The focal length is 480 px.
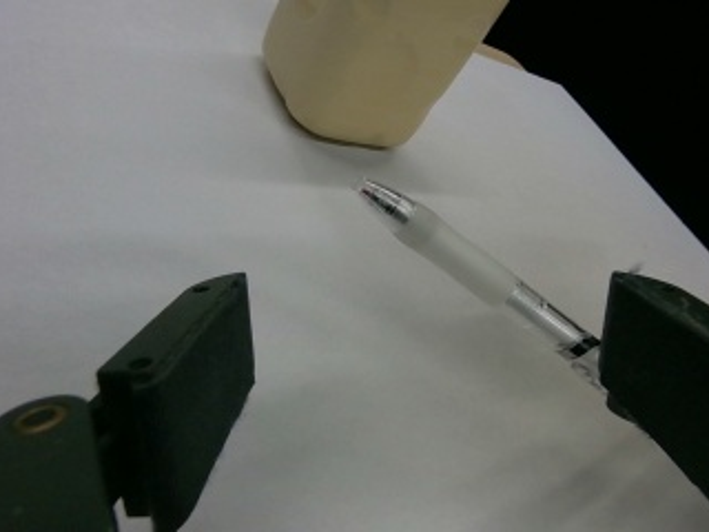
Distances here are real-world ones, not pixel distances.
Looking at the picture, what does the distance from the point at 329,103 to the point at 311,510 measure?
0.600 feet

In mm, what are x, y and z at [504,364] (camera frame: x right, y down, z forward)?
(72, 47, 227)

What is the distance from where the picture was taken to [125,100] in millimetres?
214

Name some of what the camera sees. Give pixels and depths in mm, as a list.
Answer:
- pen (453, 253): 134 mm

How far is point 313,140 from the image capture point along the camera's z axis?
26.6cm

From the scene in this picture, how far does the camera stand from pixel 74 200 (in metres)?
0.172

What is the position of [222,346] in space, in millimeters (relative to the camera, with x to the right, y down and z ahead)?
(-23, 14, 86)

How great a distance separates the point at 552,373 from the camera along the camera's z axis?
9.49 inches

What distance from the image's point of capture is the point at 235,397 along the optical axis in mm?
93

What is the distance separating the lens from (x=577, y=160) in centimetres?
47.8

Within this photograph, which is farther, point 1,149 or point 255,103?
point 255,103

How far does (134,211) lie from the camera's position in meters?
0.181

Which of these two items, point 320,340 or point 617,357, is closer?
point 617,357

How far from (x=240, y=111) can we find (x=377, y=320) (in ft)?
0.428

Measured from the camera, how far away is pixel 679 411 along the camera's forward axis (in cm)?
7.7

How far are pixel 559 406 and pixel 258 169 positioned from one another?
184 mm

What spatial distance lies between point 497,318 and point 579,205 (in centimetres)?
21.5

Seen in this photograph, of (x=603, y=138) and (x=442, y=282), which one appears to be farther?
(x=603, y=138)
